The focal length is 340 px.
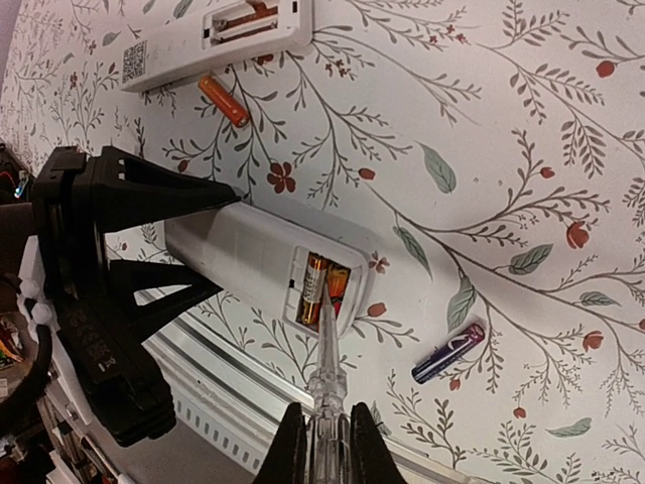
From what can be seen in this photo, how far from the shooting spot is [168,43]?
175 mm

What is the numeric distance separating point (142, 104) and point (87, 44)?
0.134 meters

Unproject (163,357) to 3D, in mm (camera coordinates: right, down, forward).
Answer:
(-138, 101, 263)

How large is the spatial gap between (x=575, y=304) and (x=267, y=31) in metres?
0.202

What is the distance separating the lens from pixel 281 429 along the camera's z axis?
73mm

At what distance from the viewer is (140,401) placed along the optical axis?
8.5 cm

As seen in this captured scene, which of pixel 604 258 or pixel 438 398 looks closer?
pixel 604 258

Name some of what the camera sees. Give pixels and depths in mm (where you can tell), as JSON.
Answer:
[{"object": "batteries", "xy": [314, 277], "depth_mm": 162}, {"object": "loose purple battery", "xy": [448, 352], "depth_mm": 156}, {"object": "loose orange battery", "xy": [224, 100], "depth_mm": 180}, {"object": "thin clear stick", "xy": [328, 378]}]

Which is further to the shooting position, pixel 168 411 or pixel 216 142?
pixel 216 142

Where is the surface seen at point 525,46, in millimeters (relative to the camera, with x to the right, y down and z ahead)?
(92, -88, 121)

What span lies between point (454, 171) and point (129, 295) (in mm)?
184

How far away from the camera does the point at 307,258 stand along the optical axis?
16.0cm

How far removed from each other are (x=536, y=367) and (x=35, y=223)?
0.246m

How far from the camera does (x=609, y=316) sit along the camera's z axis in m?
0.127

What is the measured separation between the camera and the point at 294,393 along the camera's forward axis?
0.214 m

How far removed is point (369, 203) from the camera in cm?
16.8

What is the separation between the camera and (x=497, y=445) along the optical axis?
0.533 feet

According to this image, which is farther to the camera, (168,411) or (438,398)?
(438,398)
